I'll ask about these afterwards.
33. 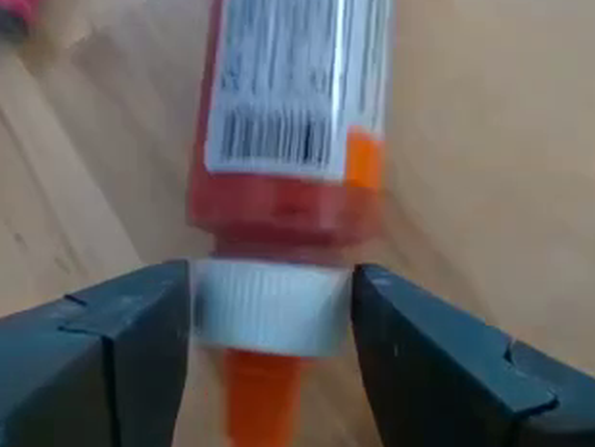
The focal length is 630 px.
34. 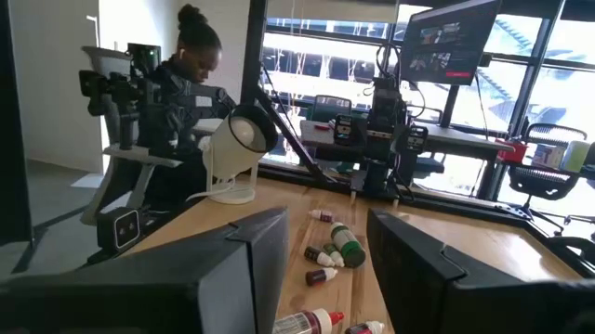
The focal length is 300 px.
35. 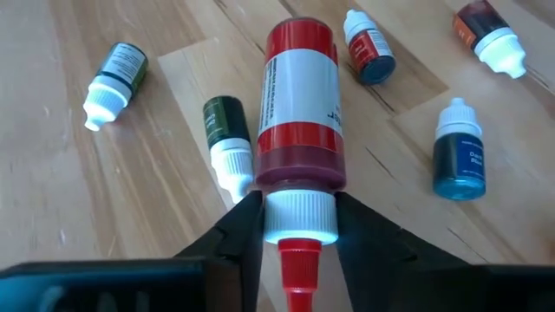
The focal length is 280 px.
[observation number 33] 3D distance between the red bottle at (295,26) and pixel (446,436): 0.065 meters.
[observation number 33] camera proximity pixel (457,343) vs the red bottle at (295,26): Pixel (457,343).
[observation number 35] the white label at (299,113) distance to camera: 0.100 meters.
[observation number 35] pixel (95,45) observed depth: 0.172 meters.
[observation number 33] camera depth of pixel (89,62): 0.139 meters.
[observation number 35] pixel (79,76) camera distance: 0.160 meters.
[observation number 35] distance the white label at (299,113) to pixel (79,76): 0.140 meters.
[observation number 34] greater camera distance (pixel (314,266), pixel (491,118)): Pixel (491,118).
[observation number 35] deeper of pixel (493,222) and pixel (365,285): Pixel (493,222).
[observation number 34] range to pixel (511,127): 3.360 meters.
